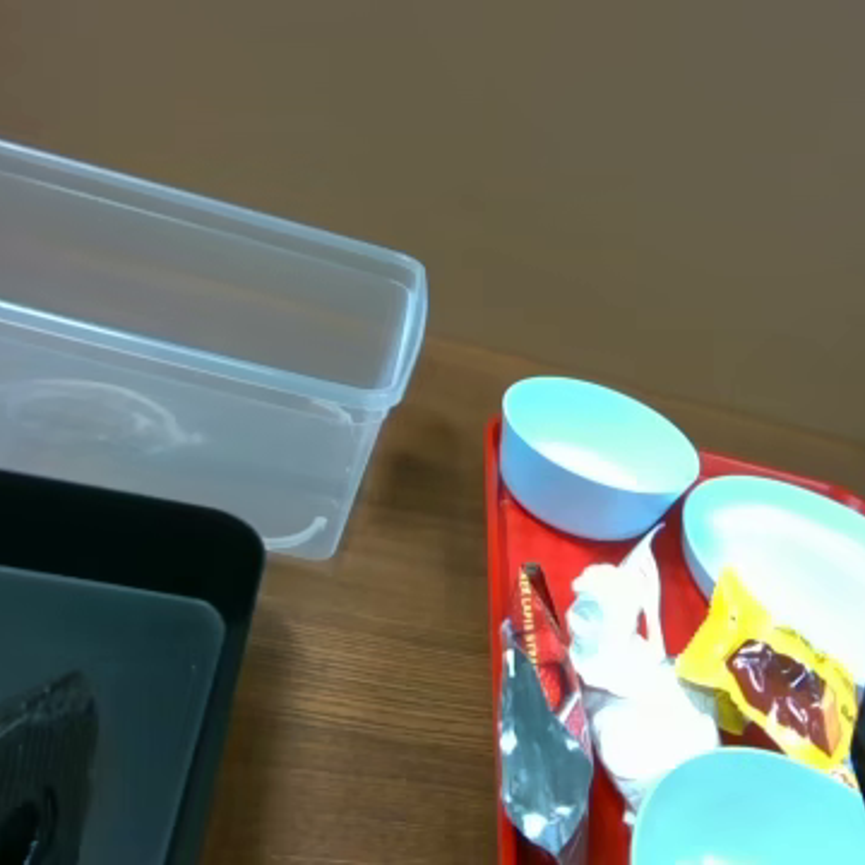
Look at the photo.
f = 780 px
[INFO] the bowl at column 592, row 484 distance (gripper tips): 0.31 m
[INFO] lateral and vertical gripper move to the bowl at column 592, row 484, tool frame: right 0.06 m, then down 0.13 m
